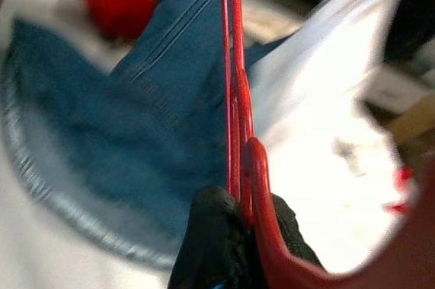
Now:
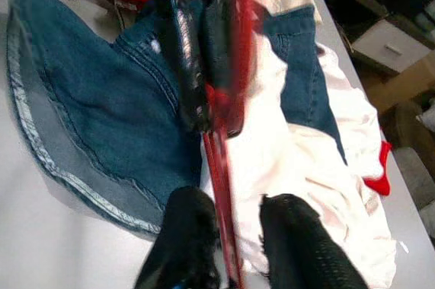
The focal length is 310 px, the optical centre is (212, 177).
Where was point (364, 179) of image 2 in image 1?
[384, 205]
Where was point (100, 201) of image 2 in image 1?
[92, 224]
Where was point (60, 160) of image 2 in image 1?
[51, 180]
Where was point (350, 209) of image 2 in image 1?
[374, 228]
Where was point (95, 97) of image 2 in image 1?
[91, 119]
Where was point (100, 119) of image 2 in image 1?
[96, 141]
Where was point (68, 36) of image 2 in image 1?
[66, 61]
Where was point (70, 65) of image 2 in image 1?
[66, 88]
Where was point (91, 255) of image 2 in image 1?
[78, 286]
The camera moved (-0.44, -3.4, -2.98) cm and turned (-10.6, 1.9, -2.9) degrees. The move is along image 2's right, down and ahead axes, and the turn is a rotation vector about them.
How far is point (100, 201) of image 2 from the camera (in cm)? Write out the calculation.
In image 1: (92, 224)
Lens distortion: small
Without the rotation = (92, 224) rotated by (10.6, -1.9, 2.9) degrees = (80, 160)
Shift in y = 160 − 201 = -41 px
Pixels from centre = 160 − 177 = -17 px
Depth = (focal length × move down − pixels from centre × move ahead) ÷ shift = (310 × (-3.4) − (-17) × (-2.98)) ÷ (-41) = (-1054 − 50.66) ÷ (-41) = -1104.66 ÷ (-41) = 26.9 cm
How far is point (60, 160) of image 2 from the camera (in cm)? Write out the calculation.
In image 1: (51, 180)
Lens distortion: small
Without the rotation = (51, 180) rotated by (10.6, -1.9, 2.9) degrees = (36, 113)
Shift in y = 113 − 160 = -47 px
Pixels from centre = 113 − 177 = -64 px
Depth = (focal length × move down − pixels from centre × move ahead) ÷ shift = (310 × (-3.4) − (-64) × (-2.98)) ÷ (-47) = (-1054 − 190.72) ÷ (-47) = -1244.72 ÷ (-47) = 26.5 cm
